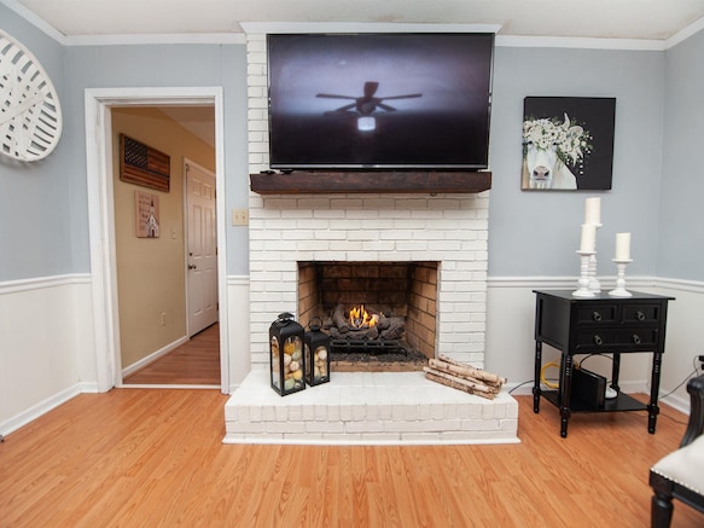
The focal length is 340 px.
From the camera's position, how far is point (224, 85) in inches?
87.8

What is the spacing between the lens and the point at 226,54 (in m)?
2.21

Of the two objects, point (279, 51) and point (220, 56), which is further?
point (220, 56)

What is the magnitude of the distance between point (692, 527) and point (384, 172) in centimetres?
194

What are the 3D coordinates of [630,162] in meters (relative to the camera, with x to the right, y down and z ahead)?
(1.82, -0.66, 2.21)

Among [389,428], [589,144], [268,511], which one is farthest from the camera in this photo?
[589,144]

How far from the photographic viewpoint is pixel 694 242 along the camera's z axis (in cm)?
200

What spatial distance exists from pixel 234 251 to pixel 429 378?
1469 mm

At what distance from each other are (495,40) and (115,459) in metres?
3.12

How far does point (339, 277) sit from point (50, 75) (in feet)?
7.17

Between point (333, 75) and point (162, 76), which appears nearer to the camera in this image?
point (333, 75)

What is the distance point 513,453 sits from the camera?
1685mm

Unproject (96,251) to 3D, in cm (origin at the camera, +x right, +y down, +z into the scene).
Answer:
(-171, -8, 234)

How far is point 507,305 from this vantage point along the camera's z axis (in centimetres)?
227

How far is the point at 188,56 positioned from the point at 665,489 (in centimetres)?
310

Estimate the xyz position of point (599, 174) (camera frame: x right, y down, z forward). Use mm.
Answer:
(1595, -574, 2184)

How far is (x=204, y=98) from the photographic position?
7.39 ft

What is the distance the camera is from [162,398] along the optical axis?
7.62 ft

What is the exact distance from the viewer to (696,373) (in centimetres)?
199

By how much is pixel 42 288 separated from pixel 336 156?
75.8 inches

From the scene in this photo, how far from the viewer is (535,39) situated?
7.01 feet

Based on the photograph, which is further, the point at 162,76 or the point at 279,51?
the point at 162,76

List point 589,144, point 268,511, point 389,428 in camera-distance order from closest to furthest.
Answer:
point 268,511 < point 389,428 < point 589,144
